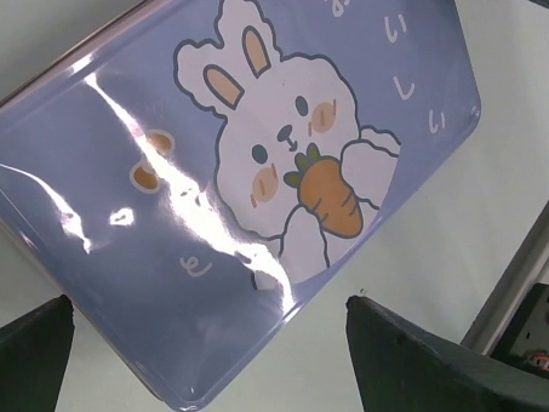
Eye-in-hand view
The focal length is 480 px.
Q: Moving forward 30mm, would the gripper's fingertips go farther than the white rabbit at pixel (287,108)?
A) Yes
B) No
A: B) No
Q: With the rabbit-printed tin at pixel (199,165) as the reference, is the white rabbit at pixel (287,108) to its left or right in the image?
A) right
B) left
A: A) right
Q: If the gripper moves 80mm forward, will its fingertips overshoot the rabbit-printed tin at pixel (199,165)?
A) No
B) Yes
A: B) Yes
